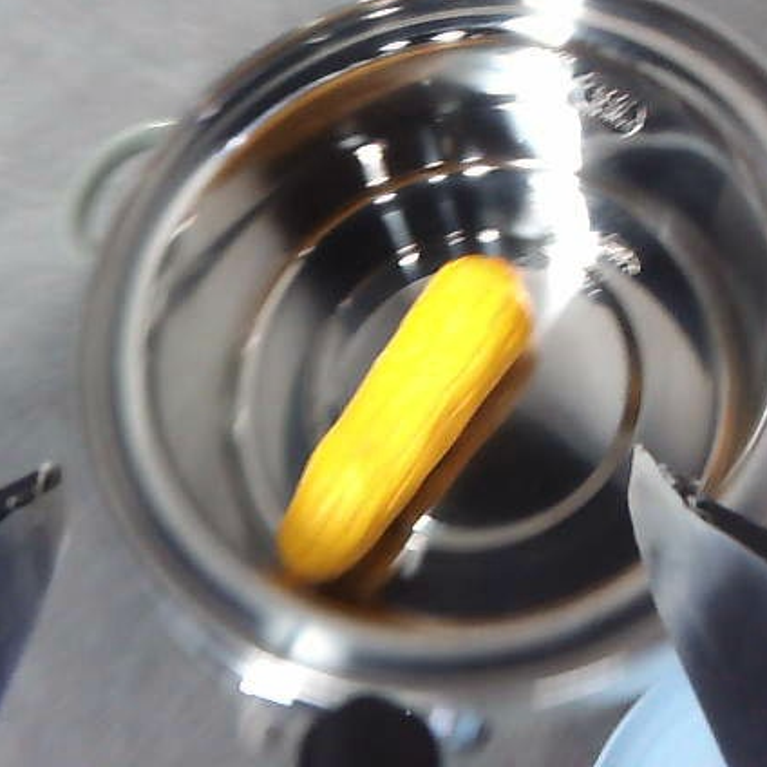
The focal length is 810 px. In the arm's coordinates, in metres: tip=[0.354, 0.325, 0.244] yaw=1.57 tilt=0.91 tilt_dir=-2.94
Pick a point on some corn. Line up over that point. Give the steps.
Corn: at (460, 337)
Going straight down, the gripper lands at: (486, 665)
Error right in the image ≈ 0.007 m, ignoring height (the point only appears left of the landing spot because of the viewpoint)
Error up in the image ≈ 0.094 m
Image right, in the arm's axes = (cos(yaw), sin(yaw)) = (cos(1.57), sin(1.57)) = (0.001, 1.000)
Image up, in the arm's axes = (-sin(yaw), cos(yaw)) = (-1.000, 0.001)
Move = error right × image right + error up × image up = 0.007 × (0.001, 1.000) + 0.094 × (-1.000, 0.001) = (-0.094, 0.007) m
Target = tip + move = (0.354, 0.325) + (-0.094, 0.007) = (0.260, 0.332) m
Distance to move = √((-0.094)² + 0.007²) = 0.094 m
Lined up before moving (within 0.02 m)? 0.094 ≥ 0.02, so no
